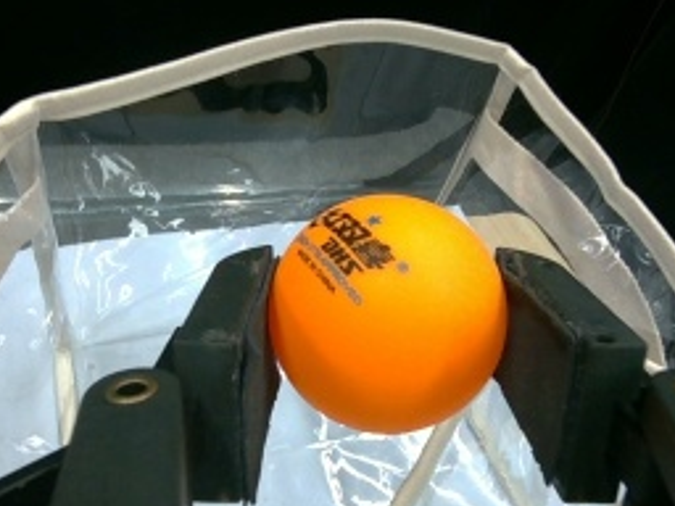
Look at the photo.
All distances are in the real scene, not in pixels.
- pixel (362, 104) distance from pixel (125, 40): 94.2 centimeters.
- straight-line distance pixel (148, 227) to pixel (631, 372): 39.1 centimeters.
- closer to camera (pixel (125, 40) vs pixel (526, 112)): Pixel (526, 112).
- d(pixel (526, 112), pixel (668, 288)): 10.9 centimeters.
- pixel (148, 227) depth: 42.0 centimeters.
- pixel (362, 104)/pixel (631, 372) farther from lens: Pixel (362, 104).
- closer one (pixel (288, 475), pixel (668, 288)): Pixel (668, 288).
